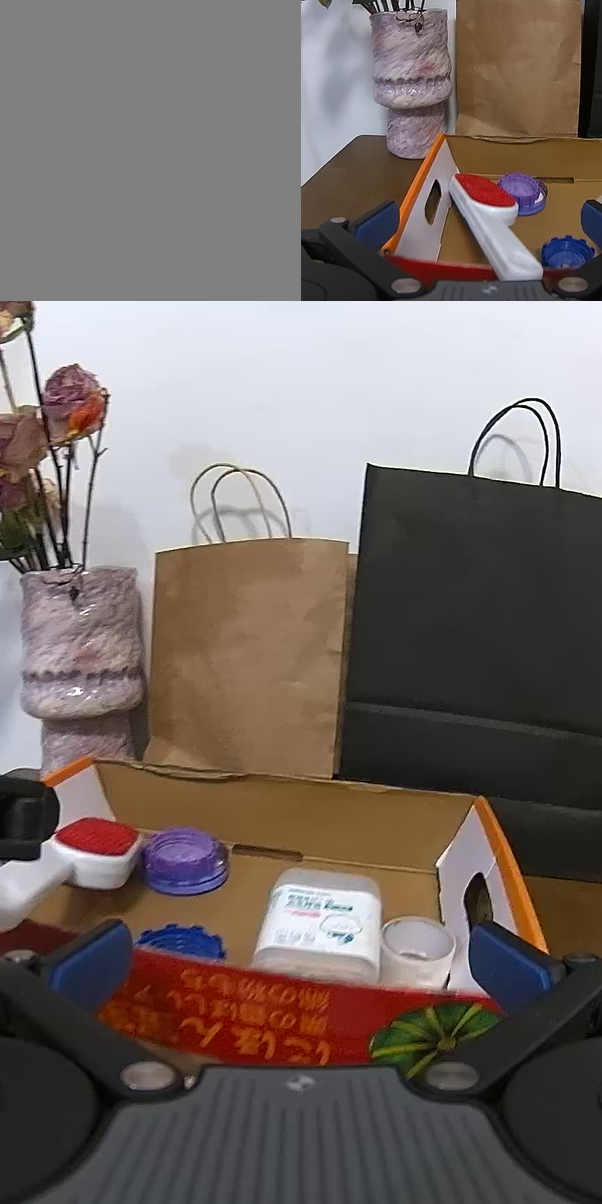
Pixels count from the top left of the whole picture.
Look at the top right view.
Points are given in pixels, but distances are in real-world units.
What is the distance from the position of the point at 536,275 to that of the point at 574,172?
0.267 meters

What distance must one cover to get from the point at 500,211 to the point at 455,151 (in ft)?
0.523

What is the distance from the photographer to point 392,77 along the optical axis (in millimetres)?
398

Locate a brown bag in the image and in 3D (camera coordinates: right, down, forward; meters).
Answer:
[517, 65], at (0.099, -0.130, 0.412)

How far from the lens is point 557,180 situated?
392mm

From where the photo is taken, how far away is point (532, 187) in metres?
0.345

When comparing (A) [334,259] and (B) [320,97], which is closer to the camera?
(A) [334,259]

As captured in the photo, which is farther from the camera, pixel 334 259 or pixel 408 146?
pixel 408 146

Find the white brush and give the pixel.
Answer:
(493, 221)

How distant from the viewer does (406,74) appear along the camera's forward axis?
1.294ft

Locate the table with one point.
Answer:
(351, 168)

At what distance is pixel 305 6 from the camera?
1.678 ft

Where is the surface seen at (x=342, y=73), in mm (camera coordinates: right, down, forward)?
(-234, -157, 560)

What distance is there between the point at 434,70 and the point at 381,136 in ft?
0.711

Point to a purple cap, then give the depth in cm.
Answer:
[523, 193], 33.4 cm

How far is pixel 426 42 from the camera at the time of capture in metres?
0.386

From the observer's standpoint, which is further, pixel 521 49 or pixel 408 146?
pixel 408 146

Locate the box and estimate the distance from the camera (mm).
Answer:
(431, 269), 189 mm

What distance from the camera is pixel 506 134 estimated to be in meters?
0.451

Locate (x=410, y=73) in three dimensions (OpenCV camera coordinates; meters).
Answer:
(-0.060, -0.109, 0.395)

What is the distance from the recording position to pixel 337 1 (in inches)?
19.47

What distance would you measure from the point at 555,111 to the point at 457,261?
0.268 metres

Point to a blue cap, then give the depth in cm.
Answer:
(567, 252), 23.6 cm
